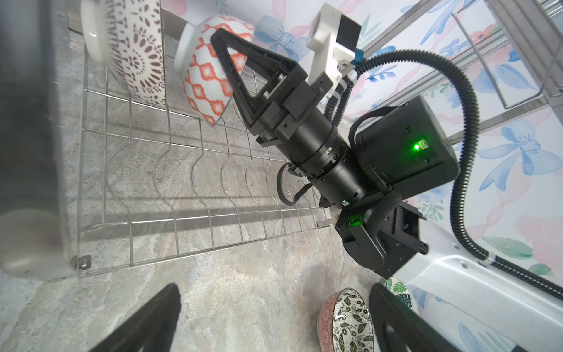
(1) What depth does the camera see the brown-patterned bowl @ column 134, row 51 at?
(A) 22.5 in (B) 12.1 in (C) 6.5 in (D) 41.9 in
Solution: (C)
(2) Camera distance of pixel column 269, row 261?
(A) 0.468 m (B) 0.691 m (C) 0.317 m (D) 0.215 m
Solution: (C)
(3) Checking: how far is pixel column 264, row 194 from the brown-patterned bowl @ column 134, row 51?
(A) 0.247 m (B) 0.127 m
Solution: (A)
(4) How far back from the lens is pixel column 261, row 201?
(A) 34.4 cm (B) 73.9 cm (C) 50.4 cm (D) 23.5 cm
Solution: (A)
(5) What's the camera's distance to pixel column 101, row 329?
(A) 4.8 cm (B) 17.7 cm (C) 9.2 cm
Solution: (B)
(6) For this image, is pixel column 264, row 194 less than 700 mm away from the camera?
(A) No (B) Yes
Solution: (B)
